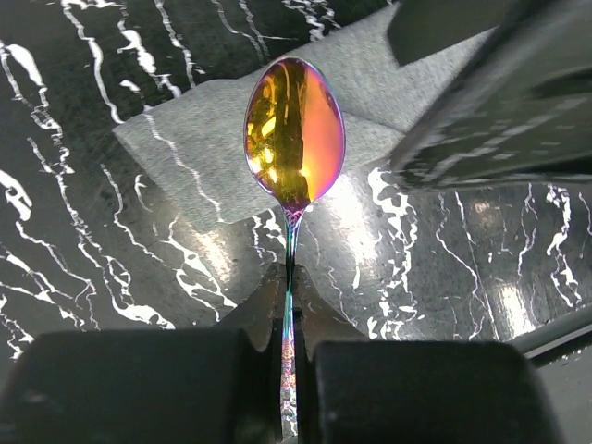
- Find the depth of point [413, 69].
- 23.6cm.
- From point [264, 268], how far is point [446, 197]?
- Around 15.6cm.
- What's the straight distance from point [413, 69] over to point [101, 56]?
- Roughly 20.4cm.
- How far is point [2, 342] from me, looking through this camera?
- Somewhere near 27.9cm.
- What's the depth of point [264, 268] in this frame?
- 28.6cm.
